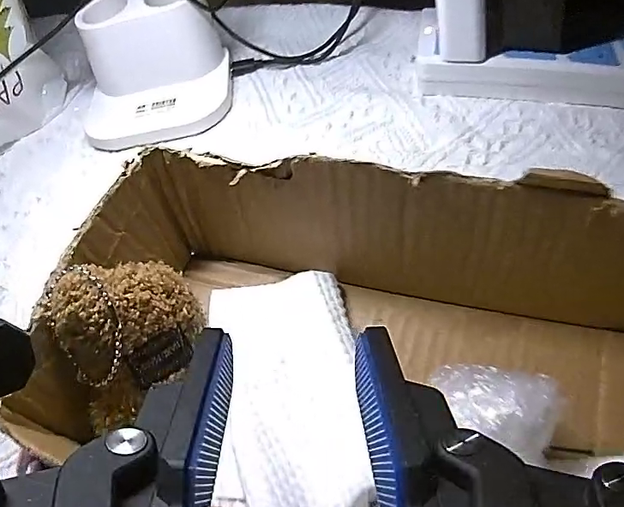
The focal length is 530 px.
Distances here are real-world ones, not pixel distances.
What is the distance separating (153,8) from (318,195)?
0.194 meters

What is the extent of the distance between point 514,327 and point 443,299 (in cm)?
3.3

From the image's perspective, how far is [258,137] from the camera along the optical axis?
31.1 centimetres

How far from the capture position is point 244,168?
20.1 cm

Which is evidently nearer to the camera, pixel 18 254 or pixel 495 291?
pixel 495 291

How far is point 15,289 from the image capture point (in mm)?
264

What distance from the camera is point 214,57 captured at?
0.340 meters

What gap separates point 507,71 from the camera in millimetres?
283

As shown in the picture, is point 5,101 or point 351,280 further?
point 5,101

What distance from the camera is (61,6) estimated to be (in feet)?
1.561

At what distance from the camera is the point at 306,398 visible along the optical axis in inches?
7.30

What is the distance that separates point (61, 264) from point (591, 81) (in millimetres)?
295

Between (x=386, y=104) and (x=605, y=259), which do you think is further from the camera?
(x=386, y=104)

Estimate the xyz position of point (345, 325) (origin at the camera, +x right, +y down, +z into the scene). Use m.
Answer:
(0.014, 0.029, 0.210)

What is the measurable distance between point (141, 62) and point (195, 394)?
0.288m

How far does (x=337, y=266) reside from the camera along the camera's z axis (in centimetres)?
22.6

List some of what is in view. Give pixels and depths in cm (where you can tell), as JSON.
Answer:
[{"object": "torn cardboard box", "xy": [471, 227], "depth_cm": 18.4}, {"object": "white desk lamp", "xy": [153, 72], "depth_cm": 32.9}, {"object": "folded white cloth", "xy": [291, 407], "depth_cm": 18.3}, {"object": "brown plush bear", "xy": [120, 328], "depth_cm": 17.0}, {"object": "power strip", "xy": [558, 62], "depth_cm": 27.3}, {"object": "clear plastic bag", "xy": [497, 398]}]

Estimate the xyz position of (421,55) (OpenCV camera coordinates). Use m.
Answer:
(0.068, -0.120, 0.302)
